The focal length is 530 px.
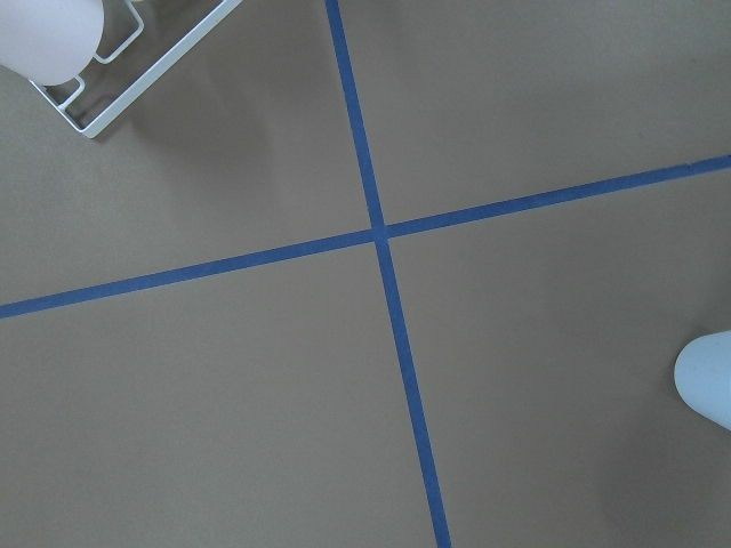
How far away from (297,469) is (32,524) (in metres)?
0.202

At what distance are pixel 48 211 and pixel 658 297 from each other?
0.461 m

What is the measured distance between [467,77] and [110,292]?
1.035 ft

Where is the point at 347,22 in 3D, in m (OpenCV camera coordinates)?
(-0.014, -0.196, 0.409)

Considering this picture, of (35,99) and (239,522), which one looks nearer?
(239,522)

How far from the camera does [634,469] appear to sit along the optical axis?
376 mm

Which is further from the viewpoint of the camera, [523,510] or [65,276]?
[65,276]

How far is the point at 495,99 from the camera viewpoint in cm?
39.9

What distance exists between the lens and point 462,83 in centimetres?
40.1

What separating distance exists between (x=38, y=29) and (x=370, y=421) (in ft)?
1.052

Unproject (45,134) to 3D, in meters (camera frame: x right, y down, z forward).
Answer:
(-0.250, -0.112, 0.412)

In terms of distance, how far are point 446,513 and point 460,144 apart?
0.883ft

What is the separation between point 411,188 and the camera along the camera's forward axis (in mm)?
397

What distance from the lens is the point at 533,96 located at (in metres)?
0.398

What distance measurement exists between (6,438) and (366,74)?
386mm

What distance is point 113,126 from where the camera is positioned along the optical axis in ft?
1.347

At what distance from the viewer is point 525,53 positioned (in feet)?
1.316

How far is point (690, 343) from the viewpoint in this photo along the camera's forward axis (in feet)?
1.205

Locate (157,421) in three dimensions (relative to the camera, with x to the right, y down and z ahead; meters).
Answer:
(-0.154, 0.107, 0.392)

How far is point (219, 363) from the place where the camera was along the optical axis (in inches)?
15.49
